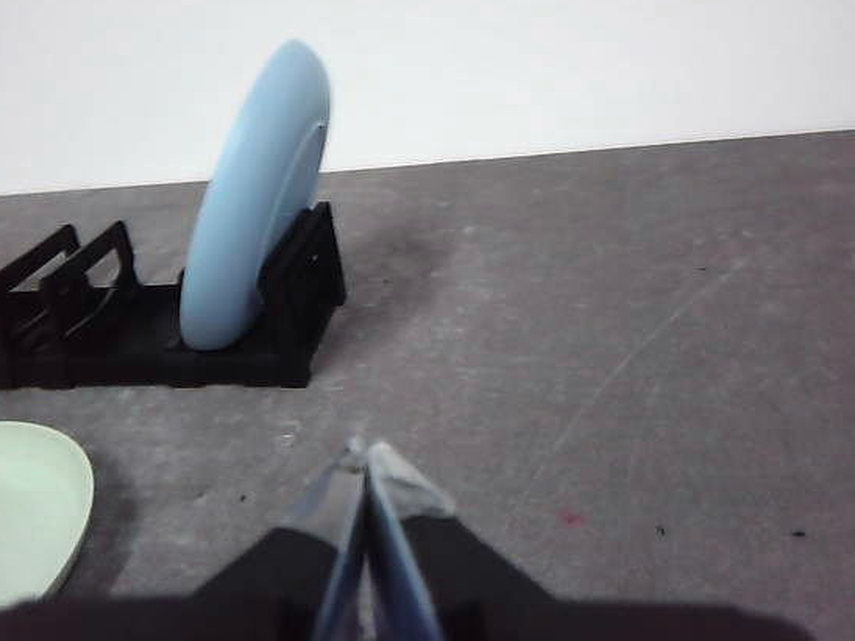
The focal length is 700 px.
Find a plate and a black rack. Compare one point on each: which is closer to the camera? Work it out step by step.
Plate: pixel (264, 181), depth ≈ 36.4 cm
Black rack: pixel (69, 332), depth ≈ 47.6 cm
Comparison: 36.4 < 47.6
Answer: plate
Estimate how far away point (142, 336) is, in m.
0.50
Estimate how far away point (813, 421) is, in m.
0.34
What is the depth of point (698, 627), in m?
0.06
